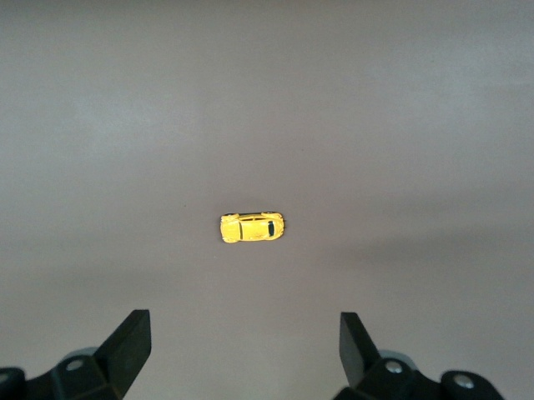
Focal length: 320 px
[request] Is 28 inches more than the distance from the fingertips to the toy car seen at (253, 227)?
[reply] yes
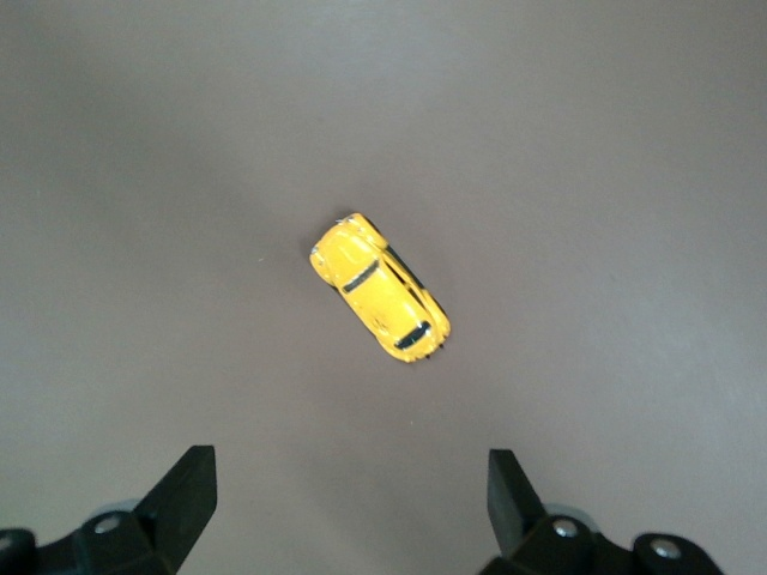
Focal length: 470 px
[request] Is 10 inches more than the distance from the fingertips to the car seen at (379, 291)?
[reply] yes
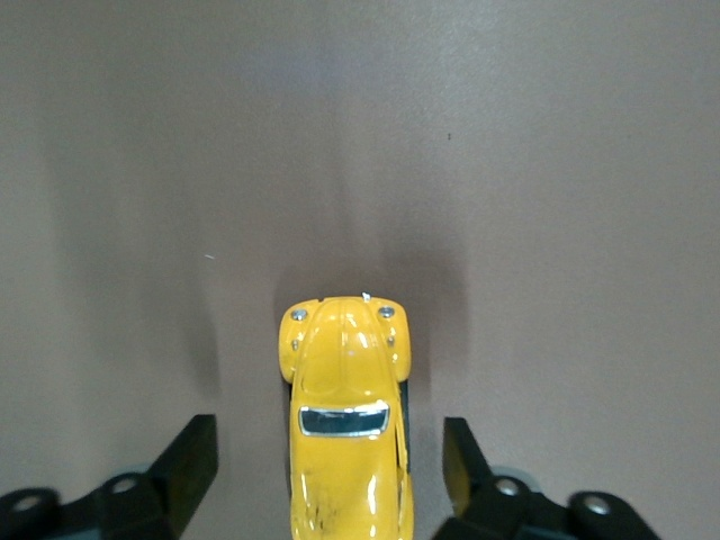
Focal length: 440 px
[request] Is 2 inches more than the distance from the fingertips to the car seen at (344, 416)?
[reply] yes
